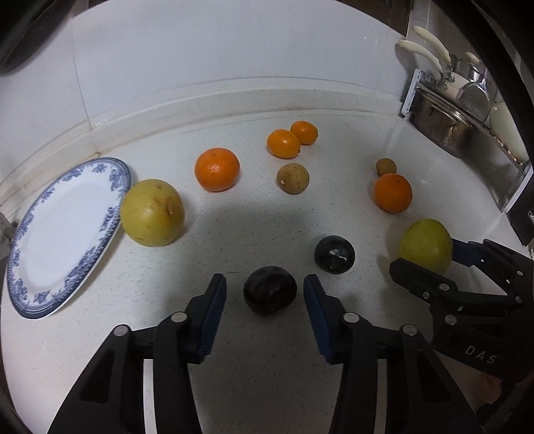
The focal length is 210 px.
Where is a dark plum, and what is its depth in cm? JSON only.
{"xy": [270, 293], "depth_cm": 10.4}
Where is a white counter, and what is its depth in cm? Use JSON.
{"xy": [253, 384], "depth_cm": 9.0}
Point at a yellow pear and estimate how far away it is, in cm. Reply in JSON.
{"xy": [152, 212], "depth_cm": 11.3}
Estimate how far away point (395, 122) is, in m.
0.387
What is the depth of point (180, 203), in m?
0.133
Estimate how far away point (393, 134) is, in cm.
32.4
